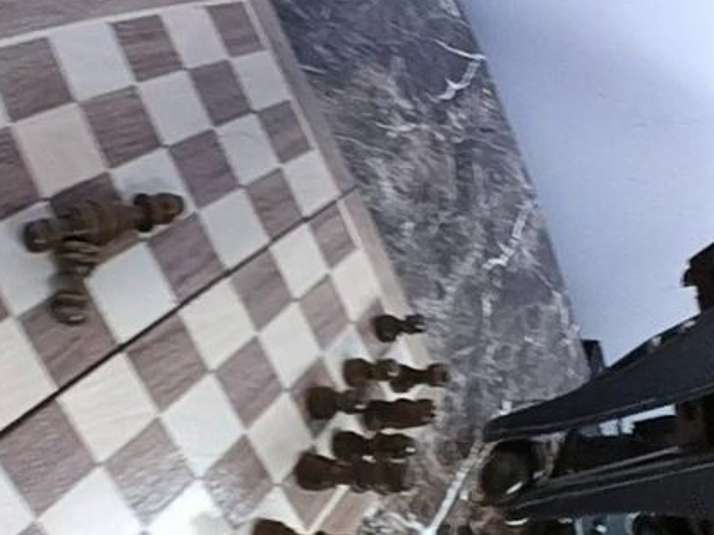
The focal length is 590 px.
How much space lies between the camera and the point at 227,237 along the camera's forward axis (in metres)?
0.248

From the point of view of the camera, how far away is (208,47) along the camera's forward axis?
26.1 centimetres

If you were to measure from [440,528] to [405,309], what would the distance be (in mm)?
160

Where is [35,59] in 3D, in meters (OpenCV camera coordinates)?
(-0.119, -0.077, 0.187)

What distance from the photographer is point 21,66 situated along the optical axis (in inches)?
7.16

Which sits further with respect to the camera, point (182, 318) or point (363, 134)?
point (363, 134)

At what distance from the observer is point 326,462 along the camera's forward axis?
0.822 ft

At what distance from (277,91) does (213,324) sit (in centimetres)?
13.0

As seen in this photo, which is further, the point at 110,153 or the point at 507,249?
the point at 507,249

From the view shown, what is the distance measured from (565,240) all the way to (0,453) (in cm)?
71.4

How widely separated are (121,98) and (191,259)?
0.072 meters

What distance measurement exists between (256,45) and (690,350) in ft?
0.816

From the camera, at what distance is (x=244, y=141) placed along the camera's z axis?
0.877ft

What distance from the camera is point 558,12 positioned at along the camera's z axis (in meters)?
0.639

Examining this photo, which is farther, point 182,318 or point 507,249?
point 507,249

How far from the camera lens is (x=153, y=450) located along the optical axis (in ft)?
0.651

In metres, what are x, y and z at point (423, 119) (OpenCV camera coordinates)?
(0.055, -0.122, 0.474)

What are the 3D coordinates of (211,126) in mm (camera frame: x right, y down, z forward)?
(-65, -63, 253)

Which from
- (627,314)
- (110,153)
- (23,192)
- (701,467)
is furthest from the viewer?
(627,314)

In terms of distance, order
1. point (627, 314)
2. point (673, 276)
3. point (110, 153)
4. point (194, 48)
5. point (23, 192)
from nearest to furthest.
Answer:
point (23, 192) < point (110, 153) < point (194, 48) < point (673, 276) < point (627, 314)

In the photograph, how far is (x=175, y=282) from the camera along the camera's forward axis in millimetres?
222

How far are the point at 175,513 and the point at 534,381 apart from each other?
1.398 ft

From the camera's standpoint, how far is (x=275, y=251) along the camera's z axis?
26.9 cm
